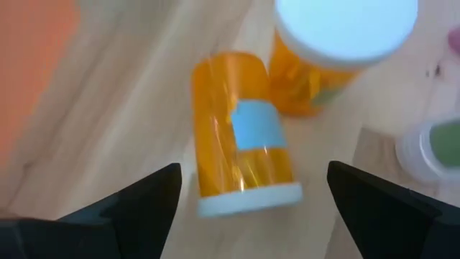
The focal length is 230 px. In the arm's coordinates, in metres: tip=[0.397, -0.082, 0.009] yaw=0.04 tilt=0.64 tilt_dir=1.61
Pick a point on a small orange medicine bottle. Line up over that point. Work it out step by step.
Small orange medicine bottle: pixel (241, 155)
Where the gripper would land: (253, 172)
Error right in the image ≈ -0.007 m
Error up in the image ≈ 0.002 m
Image right, in the arm's axes = (cos(yaw), sin(yaw)) = (cos(0.04), sin(0.04)) = (0.999, 0.040)
Image up, in the arm's axes = (-sin(yaw), cos(yaw)) = (-0.040, 0.999)
Move = error right × image right + error up × image up = -0.007 × (0.999, 0.040) + 0.002 × (-0.040, 0.999) = (-0.007, 0.002) m
Goal = tip + move = (0.397, -0.082) + (-0.007, 0.002) = (0.390, -0.080) m
Distance to move = √((-0.007)² + 0.002²) = 0.007 m
Lined up already (within 0.02 m)? 0.007 < 0.02, so yes
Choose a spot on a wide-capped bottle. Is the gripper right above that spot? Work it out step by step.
Wide-capped bottle: pixel (338, 43)
Where the gripper would land: (253, 172)
Error right in the image ≈ 0.021 m
Error up in the image ≈ 0.032 m
Image right, in the arm's axes = (cos(yaw), sin(yaw)) = (cos(0.04), sin(0.04)) = (0.999, 0.040)
Image up, in the arm's axes = (-sin(yaw), cos(yaw)) = (-0.040, 0.999)
Move = error right × image right + error up × image up = 0.021 × (0.999, 0.040) + 0.032 × (-0.040, 0.999) = (0.020, 0.033) m
Goal = tip + move = (0.397, -0.082) + (0.020, 0.033) = (0.417, -0.049) m
Distance to move = √(0.020² + 0.033²) = 0.039 m
Lined up (within 0.02 m)? 0.039 ≥ 0.02, so no
